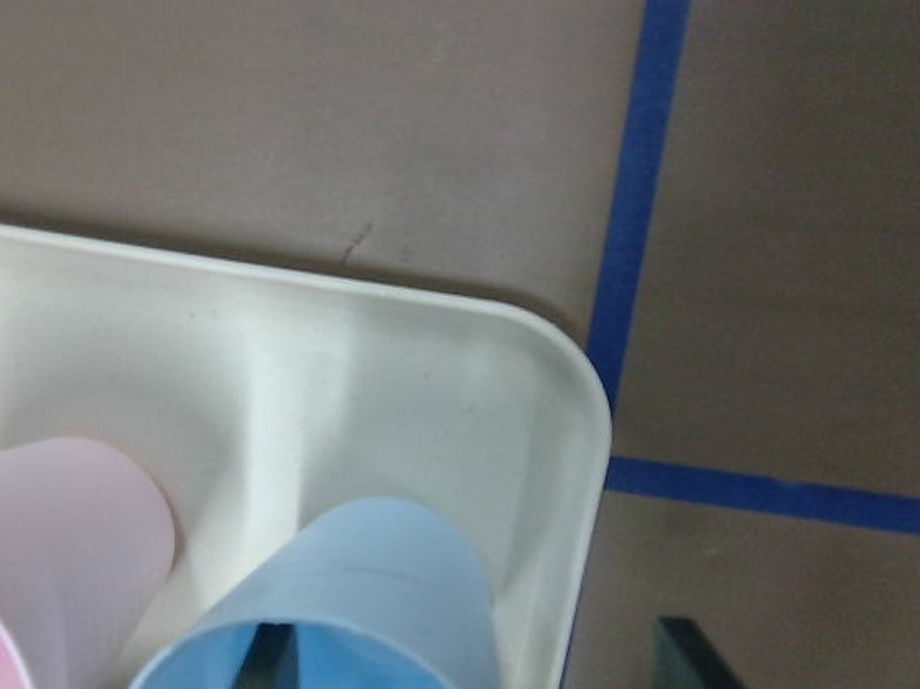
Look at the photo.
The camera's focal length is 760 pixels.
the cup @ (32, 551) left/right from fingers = left 9 cm
